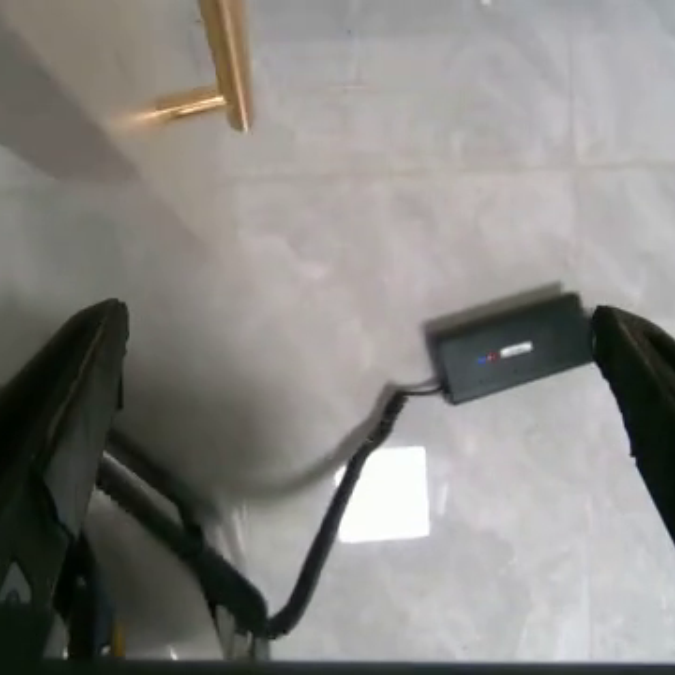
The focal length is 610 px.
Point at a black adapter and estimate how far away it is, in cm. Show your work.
Pixel: (497, 349)
Edge pixels: (502, 310), (521, 383)
Apparent size = sqrt((521 - 502)**2 + (383 - 310)**2) = 75 px
Real size ~ 9.8 cm
Depth = focal length * real size / apparent size = 610 * 9.8 / 75 = 79.7 cm
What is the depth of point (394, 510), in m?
0.837
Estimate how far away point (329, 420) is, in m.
0.834
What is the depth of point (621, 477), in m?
0.832
